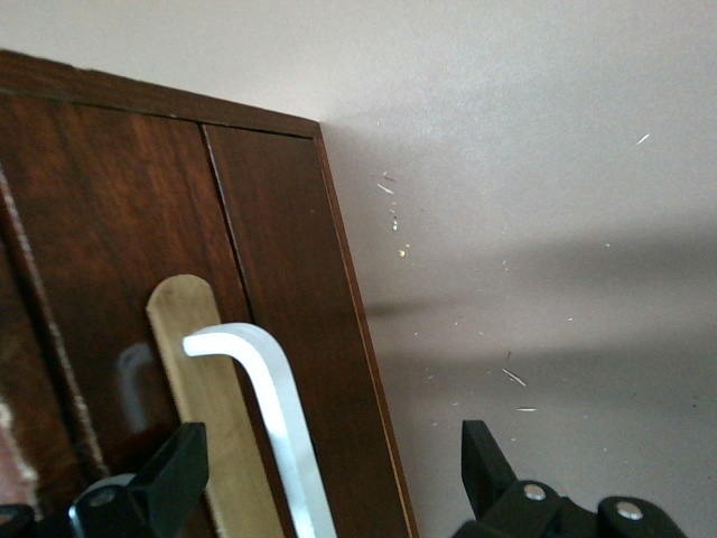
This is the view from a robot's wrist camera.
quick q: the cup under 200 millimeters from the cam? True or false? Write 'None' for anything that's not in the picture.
None

Locate a white U-shaped handle and estimate the distance from the camera (millimeters). Write 'None' for anything that's not in the picture.
(x=269, y=415), 144 millimeters

Who is nearer to the camera, the spot at (x=696, y=95) or the spot at (x=222, y=278)?
The spot at (x=222, y=278) is nearer the lens.

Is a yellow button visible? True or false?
false

Give me the range from the camera to the spot at (x=98, y=444). No need to be exact.
Its depth is about 119 millimeters.

